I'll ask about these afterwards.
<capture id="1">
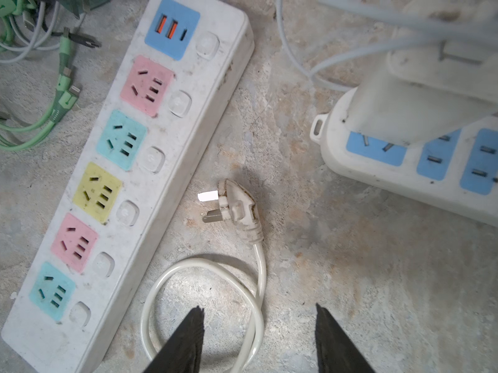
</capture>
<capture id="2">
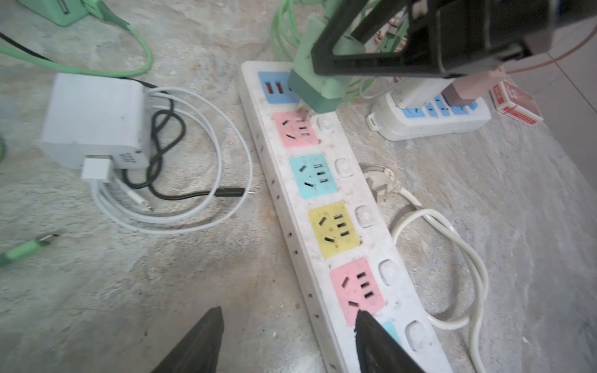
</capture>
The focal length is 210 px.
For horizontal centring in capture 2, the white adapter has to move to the right.
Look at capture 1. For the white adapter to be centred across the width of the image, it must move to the left.
